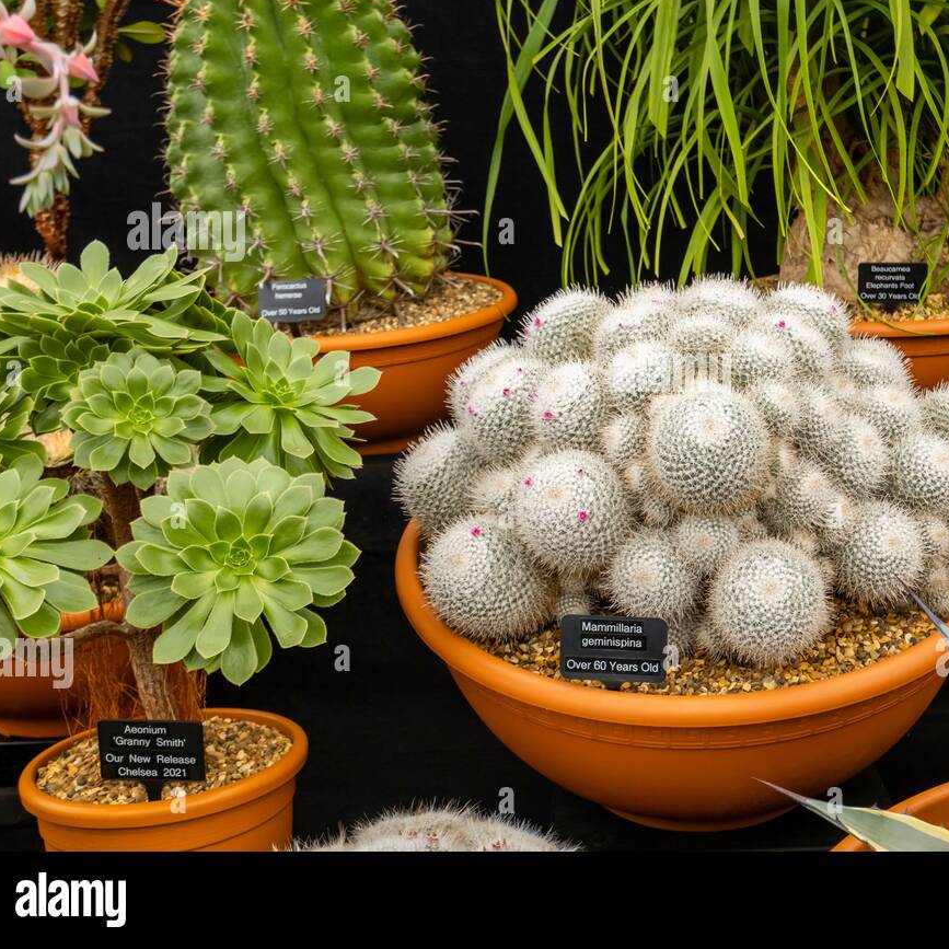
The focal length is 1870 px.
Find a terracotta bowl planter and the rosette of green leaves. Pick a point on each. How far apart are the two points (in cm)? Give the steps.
Terracotta bowl planter: pixel (691, 730), depth ~ 149.3 cm
Rosette of green leaves: pixel (235, 565), depth ~ 136.0 cm
Difference in the image plane ~ 36.2 cm
Depth difference = 149.3 - 136.0 = 13.3 cm
Distance = sqrt(difference in the image plane**2 + depth difference**2) = sqrt(36.2**2 + 13.3**2) = 38.6 cm
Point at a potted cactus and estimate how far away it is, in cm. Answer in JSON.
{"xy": [704, 542], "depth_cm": 155.6}
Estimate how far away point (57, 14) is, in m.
2.024
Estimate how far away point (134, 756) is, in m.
1.503
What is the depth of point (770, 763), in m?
1.522
